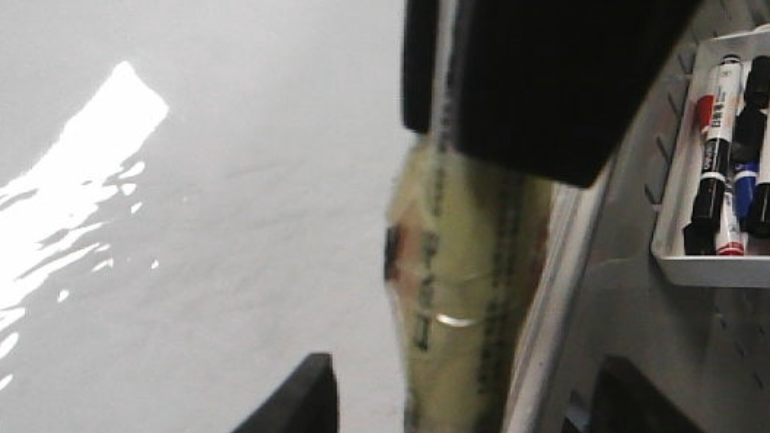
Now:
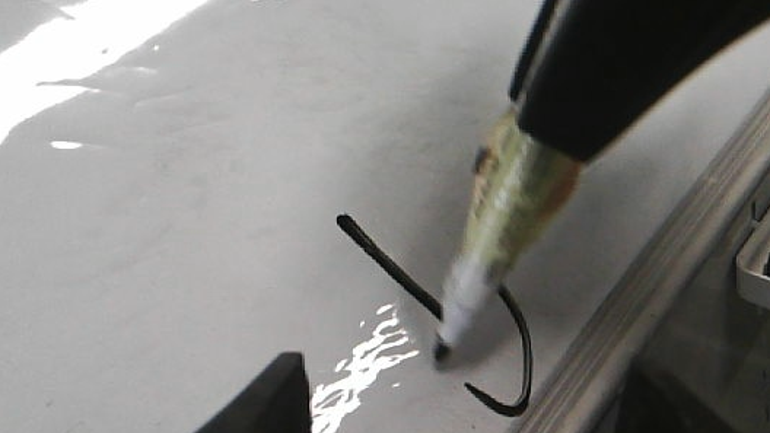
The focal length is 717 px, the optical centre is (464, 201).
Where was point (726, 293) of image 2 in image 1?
[658, 285]
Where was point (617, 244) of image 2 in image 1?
hidden
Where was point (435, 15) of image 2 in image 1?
[210, 146]
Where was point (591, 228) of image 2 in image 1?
hidden
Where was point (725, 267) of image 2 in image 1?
[645, 260]
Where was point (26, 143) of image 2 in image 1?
out of view
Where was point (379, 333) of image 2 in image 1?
out of view
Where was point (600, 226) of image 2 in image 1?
hidden
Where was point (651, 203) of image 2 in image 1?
hidden
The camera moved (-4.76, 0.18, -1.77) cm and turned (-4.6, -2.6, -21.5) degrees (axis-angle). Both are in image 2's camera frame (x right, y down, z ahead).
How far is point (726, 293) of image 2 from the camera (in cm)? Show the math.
Match in image 1: (658, 285)
Lens distortion: small
Corrected for the turn = (658, 285) rotated by (4.6, 2.6, 21.5) degrees = (657, 300)
Disparity in x = 657 - 726 = -69 px
Pixels from centre = 657 - 464 = 193 px
Depth = (focal length * move right - pixels from centre * move ahead) / disparity = (717 * (-4.76) - 193 * (-1.77)) / (-69) = (-3412.92 - (-341.61)) / (-69) = -3071.31 / (-69) = 44.5 cm
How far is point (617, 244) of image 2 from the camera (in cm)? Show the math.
Match in image 1: hidden, so can't triangulate
Depth ~ 25.7 cm
